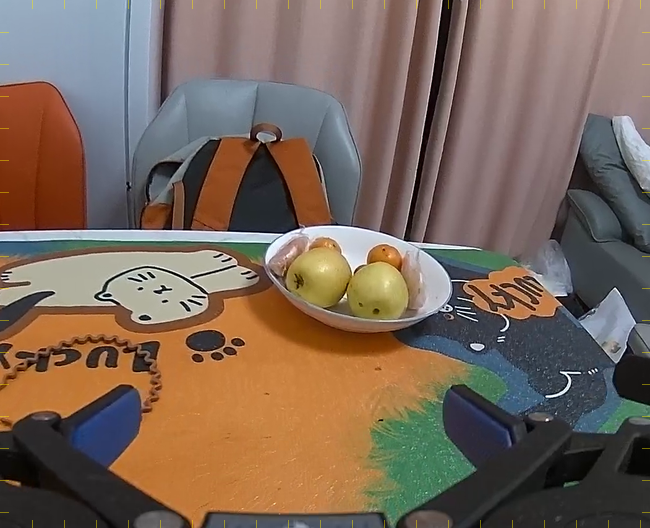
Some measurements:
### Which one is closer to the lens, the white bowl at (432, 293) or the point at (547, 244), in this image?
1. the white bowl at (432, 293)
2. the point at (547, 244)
1. the white bowl at (432, 293)

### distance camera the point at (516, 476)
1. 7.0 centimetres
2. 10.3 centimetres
1. 7.0 centimetres

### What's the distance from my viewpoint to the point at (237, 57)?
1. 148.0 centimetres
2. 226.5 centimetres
1. 148.0 centimetres

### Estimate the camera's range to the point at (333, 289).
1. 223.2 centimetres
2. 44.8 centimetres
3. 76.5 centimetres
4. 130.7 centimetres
2. 44.8 centimetres

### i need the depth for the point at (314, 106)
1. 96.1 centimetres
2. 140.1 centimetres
1. 96.1 centimetres

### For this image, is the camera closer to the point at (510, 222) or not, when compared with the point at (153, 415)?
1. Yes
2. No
2. No

